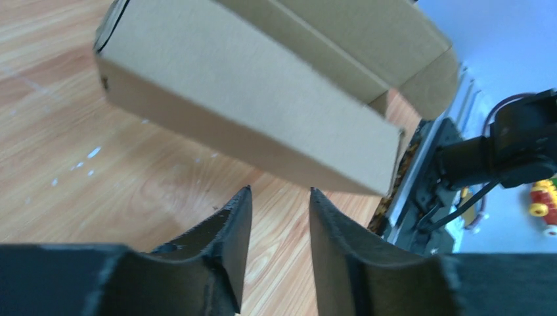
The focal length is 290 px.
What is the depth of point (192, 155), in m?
0.21
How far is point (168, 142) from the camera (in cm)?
20.5
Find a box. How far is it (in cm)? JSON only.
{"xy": [200, 72], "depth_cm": 13.1}
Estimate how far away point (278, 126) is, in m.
0.15
